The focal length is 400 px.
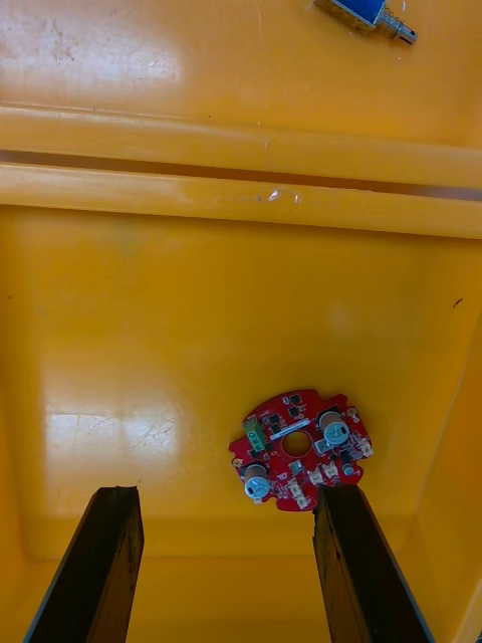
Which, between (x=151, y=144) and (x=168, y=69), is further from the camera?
(x=168, y=69)

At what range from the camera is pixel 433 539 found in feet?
0.950

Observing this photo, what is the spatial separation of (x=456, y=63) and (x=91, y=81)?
0.182m

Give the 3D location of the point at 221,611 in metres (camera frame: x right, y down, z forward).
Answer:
(-0.007, 0.220, 0.287)

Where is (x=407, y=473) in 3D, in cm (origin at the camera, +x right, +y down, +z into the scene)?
(13.1, 12.1, 29.2)

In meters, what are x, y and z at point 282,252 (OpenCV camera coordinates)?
(0.029, -0.034, 0.224)

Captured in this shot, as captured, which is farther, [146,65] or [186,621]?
[186,621]

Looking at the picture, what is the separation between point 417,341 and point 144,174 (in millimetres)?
197

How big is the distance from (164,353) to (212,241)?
0.245ft

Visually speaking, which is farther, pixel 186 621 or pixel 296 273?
pixel 186 621

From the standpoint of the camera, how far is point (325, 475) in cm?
26.6

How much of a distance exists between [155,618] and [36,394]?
7.26 inches

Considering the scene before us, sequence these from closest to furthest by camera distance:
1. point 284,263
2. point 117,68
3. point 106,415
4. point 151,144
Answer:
point 151,144, point 117,68, point 284,263, point 106,415

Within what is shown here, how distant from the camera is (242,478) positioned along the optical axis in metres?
0.267

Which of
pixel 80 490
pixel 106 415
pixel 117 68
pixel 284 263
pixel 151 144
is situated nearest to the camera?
pixel 151 144

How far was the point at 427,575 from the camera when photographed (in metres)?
0.294

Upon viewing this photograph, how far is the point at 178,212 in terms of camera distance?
5.97 inches

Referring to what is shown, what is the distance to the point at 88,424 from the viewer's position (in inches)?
10.12

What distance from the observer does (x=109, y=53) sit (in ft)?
0.607

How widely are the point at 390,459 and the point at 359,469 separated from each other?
31 millimetres

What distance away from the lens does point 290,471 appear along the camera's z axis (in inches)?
10.51

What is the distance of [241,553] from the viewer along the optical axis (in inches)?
12.16

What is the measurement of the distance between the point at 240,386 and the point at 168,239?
103 mm
